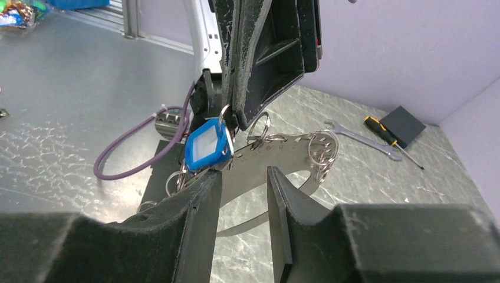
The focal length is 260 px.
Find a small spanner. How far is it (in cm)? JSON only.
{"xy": [359, 138], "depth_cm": 67.2}
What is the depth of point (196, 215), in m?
0.083
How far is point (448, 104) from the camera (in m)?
0.810
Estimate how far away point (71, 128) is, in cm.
44.7
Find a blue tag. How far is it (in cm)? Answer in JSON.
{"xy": [209, 144], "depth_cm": 12.7}
